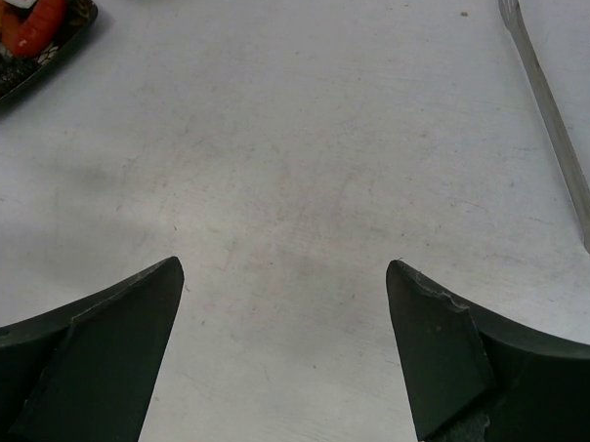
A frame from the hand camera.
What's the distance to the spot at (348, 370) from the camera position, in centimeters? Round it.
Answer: 27 cm
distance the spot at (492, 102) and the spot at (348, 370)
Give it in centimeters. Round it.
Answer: 25 cm
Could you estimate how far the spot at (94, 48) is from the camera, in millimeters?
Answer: 454 mm
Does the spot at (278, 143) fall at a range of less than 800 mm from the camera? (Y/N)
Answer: Y
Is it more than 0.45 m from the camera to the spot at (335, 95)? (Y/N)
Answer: N
